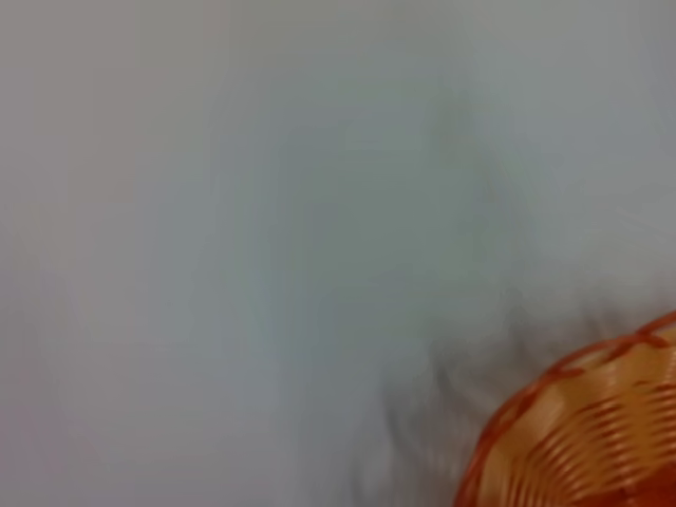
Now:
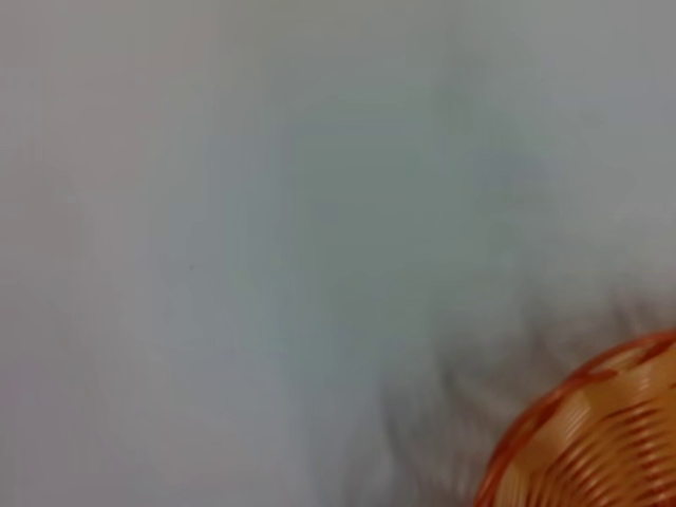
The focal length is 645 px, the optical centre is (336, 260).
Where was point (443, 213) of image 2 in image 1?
[436, 233]
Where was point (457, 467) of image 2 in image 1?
[450, 455]
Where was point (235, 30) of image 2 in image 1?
[255, 74]
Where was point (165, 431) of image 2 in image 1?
[193, 424]
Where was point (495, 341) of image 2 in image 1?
[483, 344]
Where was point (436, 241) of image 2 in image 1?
[431, 257]
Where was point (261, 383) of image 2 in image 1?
[278, 382]
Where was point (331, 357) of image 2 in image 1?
[339, 359]
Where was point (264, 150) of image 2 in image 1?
[280, 178]
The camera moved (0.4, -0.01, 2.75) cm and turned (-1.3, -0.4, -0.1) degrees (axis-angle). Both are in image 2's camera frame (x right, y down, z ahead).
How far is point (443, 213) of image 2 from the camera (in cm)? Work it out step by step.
Match in image 1: (436, 233)
Lens distortion: small
With the camera's turn undone = (436, 233) rotated by (1.3, 0.4, 0.1) degrees = (441, 218)
Disparity in y = 218 - 213 = 5 px, too small to triangulate
Depth ≈ 18.8 cm
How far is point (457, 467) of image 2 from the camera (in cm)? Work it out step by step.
Match in image 1: (450, 455)
Lens distortion: small
With the camera's turn undone = (450, 455) rotated by (1.3, 0.4, 0.1) degrees = (454, 440)
Disparity in y = 440 - 467 = -27 px
Pixels from centre = 440 - 260 = 180 px
Depth = (focal length × move down - pixels from centre × move ahead) / disparity = (645 × (-0.01) - 180 × 2.75) / (-27) = (-6.45 - 495) / (-27) = -501.45 / (-27) = 18.6 cm
